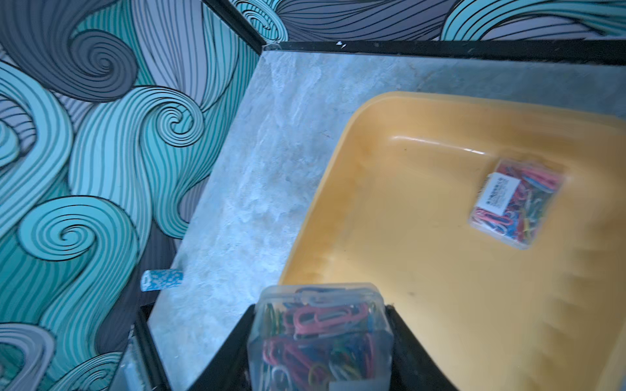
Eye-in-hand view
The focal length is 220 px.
Out of the surface at (286, 234) and the surface at (558, 127), which one is the farther away? Tell me briefly.
The surface at (286, 234) is the more distant one.

Of the surface at (141, 173) and the surface at (338, 79), which sits deeper in the scene? Tell me briefly.
The more distant is the surface at (141, 173).

Camera distance of the surface at (569, 148)? Tell me briefly.
I'd say 18.3 cm.

